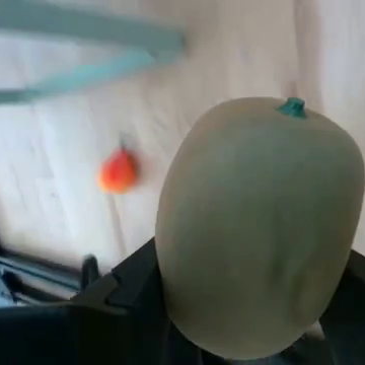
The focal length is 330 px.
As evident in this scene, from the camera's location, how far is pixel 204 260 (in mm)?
71

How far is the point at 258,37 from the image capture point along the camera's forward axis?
0.190 m

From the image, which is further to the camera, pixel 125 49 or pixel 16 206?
pixel 16 206

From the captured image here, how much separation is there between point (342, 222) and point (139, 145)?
0.234 m

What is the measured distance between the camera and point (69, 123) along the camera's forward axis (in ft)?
1.130

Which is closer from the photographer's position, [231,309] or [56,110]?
[231,309]

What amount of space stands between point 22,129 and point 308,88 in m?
0.346

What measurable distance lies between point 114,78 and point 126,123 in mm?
38

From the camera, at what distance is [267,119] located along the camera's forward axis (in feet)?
0.226

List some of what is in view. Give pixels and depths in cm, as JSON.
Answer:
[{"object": "pale tan oval fruit", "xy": [259, 223], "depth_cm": 6.7}]

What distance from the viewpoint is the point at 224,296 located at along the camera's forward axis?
7.3 cm

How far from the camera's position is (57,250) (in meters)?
0.451

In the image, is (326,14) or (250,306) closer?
(250,306)

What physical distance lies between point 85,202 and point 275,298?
1.068 ft

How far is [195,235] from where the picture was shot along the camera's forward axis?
7.1 cm

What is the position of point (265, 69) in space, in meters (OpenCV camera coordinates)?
(0.050, -0.068, 0.194)

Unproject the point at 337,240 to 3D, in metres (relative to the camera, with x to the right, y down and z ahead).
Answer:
(0.033, 0.012, 0.067)

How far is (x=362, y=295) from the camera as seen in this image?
0.218ft
